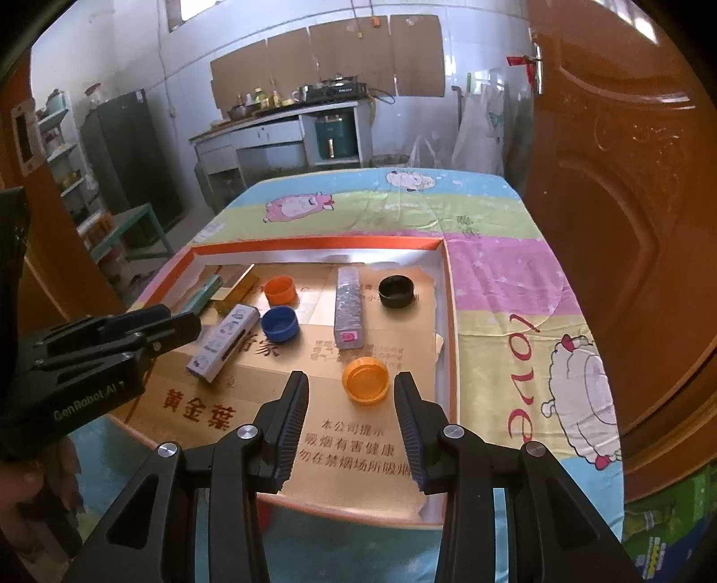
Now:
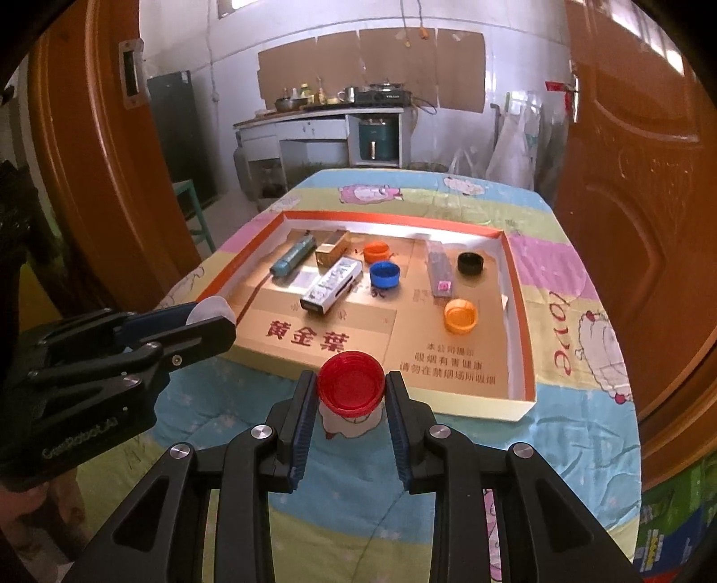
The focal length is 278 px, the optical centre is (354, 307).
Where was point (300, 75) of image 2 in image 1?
[254, 80]
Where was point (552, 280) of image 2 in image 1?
[516, 297]
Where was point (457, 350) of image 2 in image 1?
[362, 429]
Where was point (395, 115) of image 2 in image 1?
[350, 110]
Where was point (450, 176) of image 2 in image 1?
[395, 170]
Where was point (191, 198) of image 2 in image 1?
[152, 222]
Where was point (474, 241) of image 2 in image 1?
[407, 256]
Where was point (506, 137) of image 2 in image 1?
[469, 119]
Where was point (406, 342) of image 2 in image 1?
hidden
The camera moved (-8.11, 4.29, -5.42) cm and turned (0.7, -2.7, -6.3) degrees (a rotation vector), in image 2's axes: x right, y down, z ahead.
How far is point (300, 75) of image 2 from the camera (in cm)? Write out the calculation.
Match in image 1: (254, 80)
Lens distortion: too large to triangulate
Estimated depth: about 159.0 cm
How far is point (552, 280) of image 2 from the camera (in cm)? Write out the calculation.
Match in image 1: (516, 297)
Lens distortion: too large to triangulate
Estimated depth: about 27.3 cm
